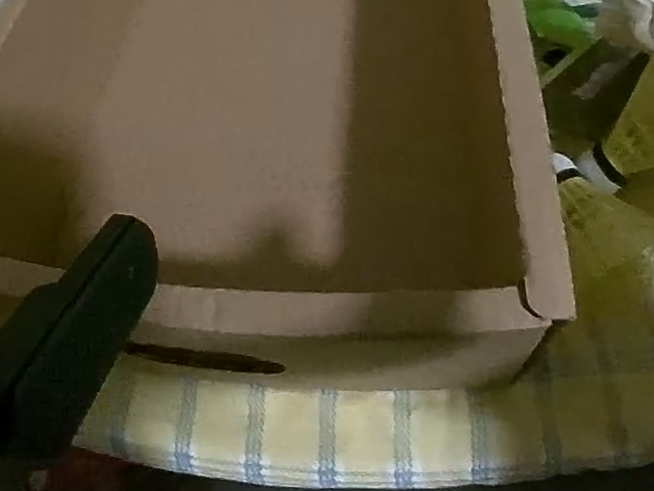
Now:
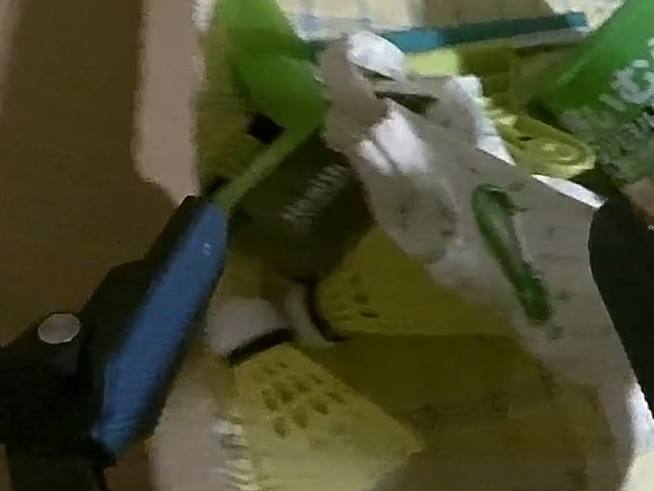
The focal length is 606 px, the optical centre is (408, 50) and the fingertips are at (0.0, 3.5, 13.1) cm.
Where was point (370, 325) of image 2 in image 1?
[641, 157]
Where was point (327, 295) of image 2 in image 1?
[609, 144]
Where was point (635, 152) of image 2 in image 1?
out of view
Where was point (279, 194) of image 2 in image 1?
[567, 85]
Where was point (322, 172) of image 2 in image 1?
[597, 68]
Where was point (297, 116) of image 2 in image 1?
[575, 41]
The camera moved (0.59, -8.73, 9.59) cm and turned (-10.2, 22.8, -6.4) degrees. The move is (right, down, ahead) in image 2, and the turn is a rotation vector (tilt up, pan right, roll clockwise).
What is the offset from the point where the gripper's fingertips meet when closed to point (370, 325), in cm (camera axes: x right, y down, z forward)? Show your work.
Match in image 1: (641, 157)
Lens distortion: large, but it has little effect on this depth
With the camera's turn undone = (641, 157) rotated by (10.2, -22.8, 6.4) degrees = (381, 54)
Shift in y = 54 - 325 = -271 px
Pixels from centre = 54 - 50 = 4 px
Depth = (focal length * move down - pixels from centre * move ahead) / shift = (606 * (-8.73) - 4 * 9.59) / (-271) = (-5290.38 - 38.36) / (-271) = -5328.74 / (-271) = 19.7 cm
Right of the camera ≈ -1.3 cm
Down from the camera ≈ 9.7 cm
Offset = (right, down, depth) - fingertips = (-1.3, 9.7, 19.7) - (0.0, 3.5, 13.1) = (-1.3, 6.2, 6.6) cm
Would closing now pinch that exact spot? no
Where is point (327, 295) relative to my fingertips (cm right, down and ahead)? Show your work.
Match in image 1: (609, 144)
Lens distortion: large, but it has little effect on this depth
With the camera's turn undone = (609, 144) rotated by (10.2, -22.8, 6.4) degrees = (355, 40)
Shift in y = 40 - 295 = -255 px
Pixels from centre = 40 - 50 = -10 px
Depth = (focal length * move down - pixels from centre * move ahead) / shift = (606 * (-8.73) - (-10) * 9.59) / (-255) = (-5290.38 - (-95.9)) / (-255) = -5194.48 / (-255) = 20.4 cm
Right of the camera ≈ -2.9 cm
Down from the camera ≈ 8.8 cm
Offset = (right, down, depth) - fingertips = (-2.9, 8.8, 20.4) - (0.0, 3.5, 13.1) = (-2.9, 5.3, 7.3) cm
Would closing now pinch that exact spot? no
